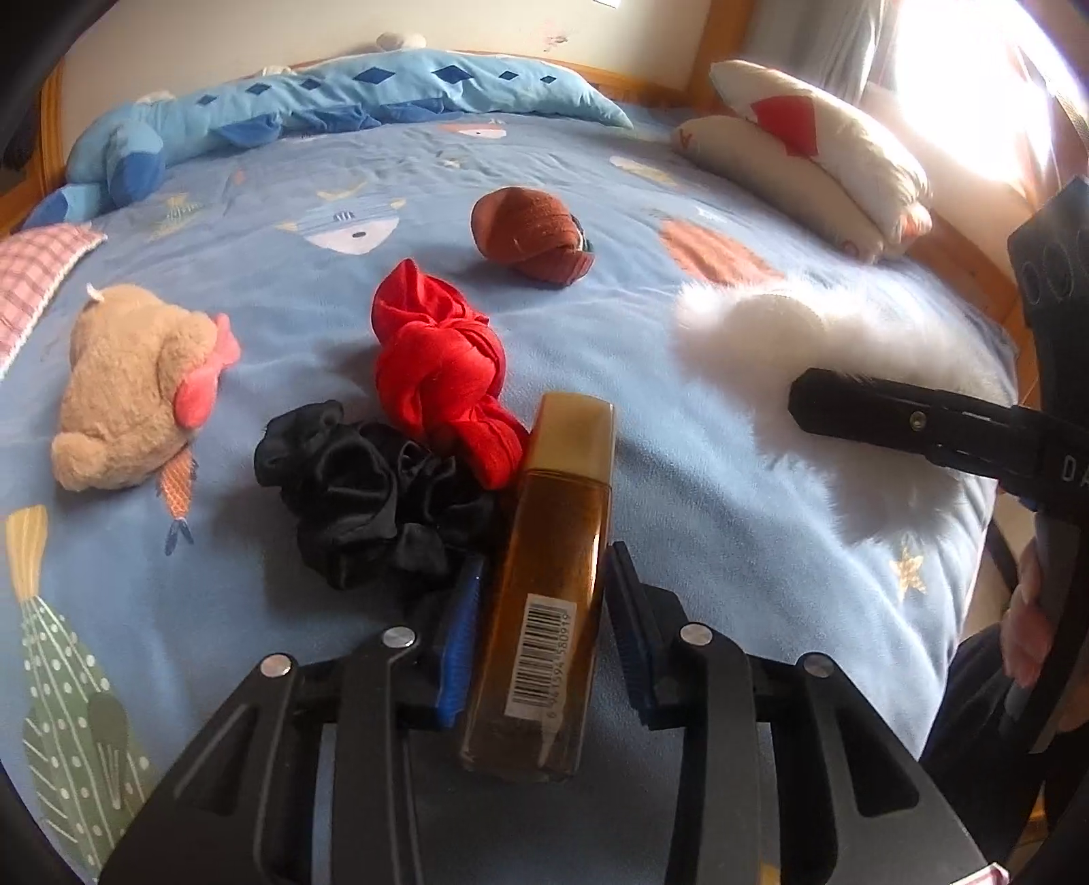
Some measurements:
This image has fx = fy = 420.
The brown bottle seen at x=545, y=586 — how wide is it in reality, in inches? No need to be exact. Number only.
1
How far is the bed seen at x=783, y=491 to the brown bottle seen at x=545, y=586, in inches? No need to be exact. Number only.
5
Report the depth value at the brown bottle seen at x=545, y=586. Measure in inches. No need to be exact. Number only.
4
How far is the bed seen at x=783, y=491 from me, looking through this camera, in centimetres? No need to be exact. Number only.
17
